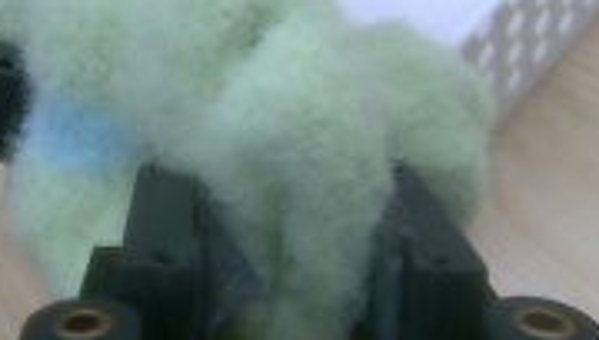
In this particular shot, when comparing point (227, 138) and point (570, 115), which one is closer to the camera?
point (227, 138)

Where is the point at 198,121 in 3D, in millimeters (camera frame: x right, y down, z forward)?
(-13, -6, 87)

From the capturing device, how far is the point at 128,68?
9.1 centimetres

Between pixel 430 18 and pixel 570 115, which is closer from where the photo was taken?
pixel 570 115

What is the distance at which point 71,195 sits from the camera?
0.094 metres

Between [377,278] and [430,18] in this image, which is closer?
[377,278]

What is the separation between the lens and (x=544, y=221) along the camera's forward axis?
0.265m

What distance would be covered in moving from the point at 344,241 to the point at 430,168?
0.016 m

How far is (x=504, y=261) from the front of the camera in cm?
26.1

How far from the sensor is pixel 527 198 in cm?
27.0

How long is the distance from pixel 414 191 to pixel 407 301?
0.055ft

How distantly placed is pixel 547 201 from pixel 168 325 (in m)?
0.220

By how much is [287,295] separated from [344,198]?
1.4cm

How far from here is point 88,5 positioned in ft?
0.300

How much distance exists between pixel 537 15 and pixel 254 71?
0.185m

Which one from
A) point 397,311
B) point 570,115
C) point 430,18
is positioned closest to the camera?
point 397,311

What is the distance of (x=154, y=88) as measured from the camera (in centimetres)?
9.0

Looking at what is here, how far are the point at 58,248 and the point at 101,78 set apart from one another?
24 mm

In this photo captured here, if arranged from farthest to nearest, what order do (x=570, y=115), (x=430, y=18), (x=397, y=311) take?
(x=430, y=18) > (x=570, y=115) > (x=397, y=311)

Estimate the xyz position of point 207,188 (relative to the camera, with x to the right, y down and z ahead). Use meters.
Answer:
(-0.011, 0.002, 0.087)

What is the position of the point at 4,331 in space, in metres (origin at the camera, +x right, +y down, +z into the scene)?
(-0.127, 0.070, 0.299)

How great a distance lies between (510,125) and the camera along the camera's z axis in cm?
28.5

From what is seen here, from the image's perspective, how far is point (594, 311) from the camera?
24.6 centimetres
